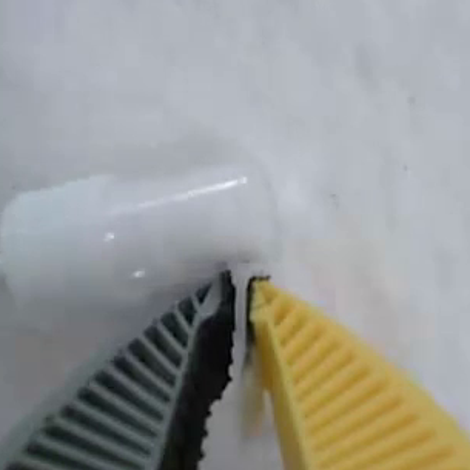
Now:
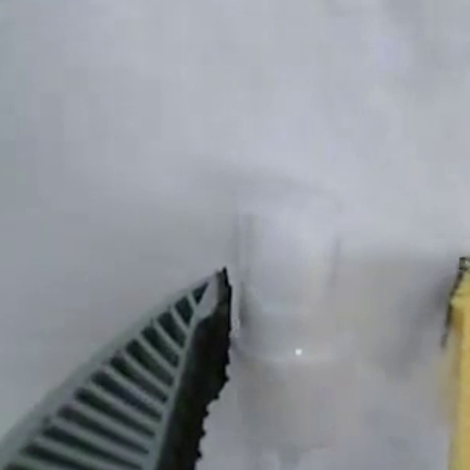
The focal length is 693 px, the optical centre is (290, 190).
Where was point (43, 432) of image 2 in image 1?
on the gripper
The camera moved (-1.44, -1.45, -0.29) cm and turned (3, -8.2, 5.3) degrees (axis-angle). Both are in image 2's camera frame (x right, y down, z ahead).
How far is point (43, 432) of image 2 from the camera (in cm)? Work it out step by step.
In image 1: it moves with the camera, so can't triangulate
Depth by eye ~ 9.1 cm
